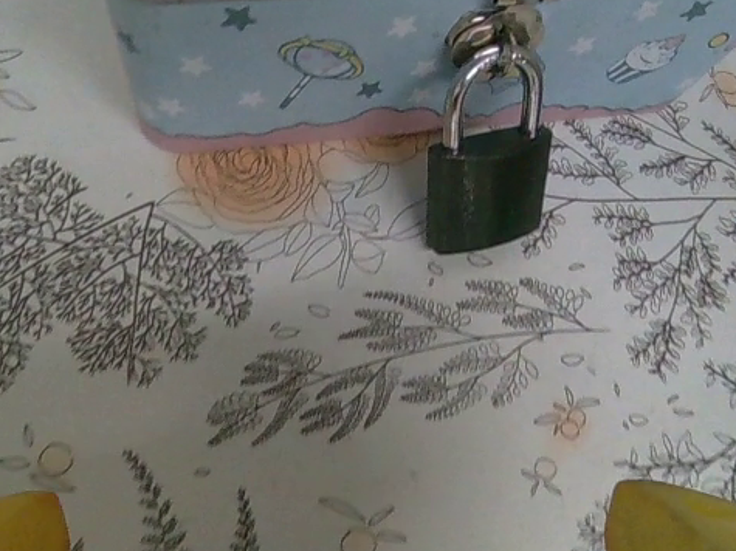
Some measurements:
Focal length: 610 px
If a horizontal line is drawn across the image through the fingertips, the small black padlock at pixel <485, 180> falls above it.
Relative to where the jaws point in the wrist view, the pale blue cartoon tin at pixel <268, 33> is 6.7 cm up.
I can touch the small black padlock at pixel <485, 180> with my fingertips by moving 3.7 cm to the right, 3.3 cm up and 7.6 cm forward.
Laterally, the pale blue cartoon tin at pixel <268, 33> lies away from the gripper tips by 1.3 cm to the left.
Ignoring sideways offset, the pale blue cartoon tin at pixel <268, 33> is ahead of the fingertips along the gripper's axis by 6.4 cm.
